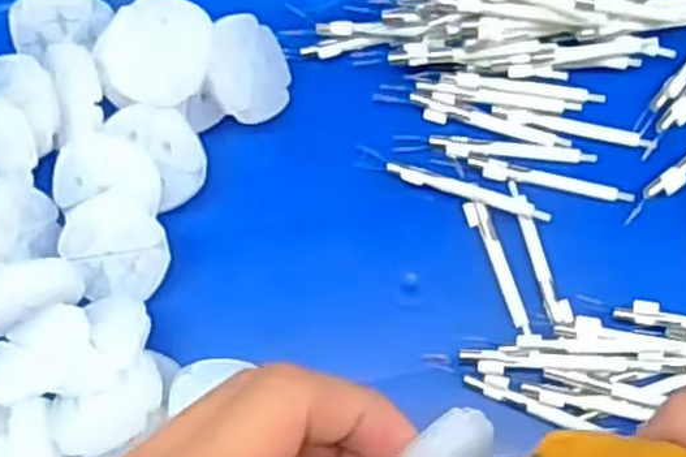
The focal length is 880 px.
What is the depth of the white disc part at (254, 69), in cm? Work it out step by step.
Edges: (248, 13), (248, 125)
Physical span ≈ 3.8 cm
Apparent span = 125 - 13 = 112 px
Distance from the camera = focal length * physical span / apparent span = 880 * 3.8 / 112 = 29.9 cm
